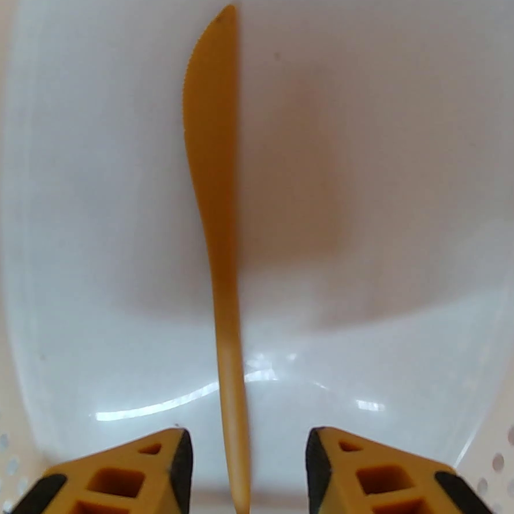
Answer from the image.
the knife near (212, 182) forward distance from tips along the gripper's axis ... 0.044 m
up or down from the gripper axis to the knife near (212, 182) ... up
